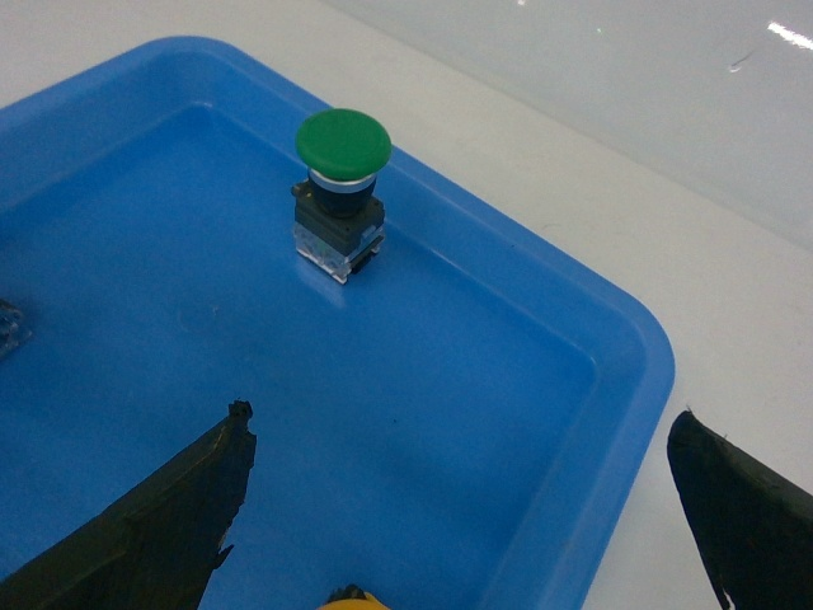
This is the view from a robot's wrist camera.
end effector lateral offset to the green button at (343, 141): left 0.039 metres
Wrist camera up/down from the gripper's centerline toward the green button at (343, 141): up
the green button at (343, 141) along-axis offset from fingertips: 0.131 metres
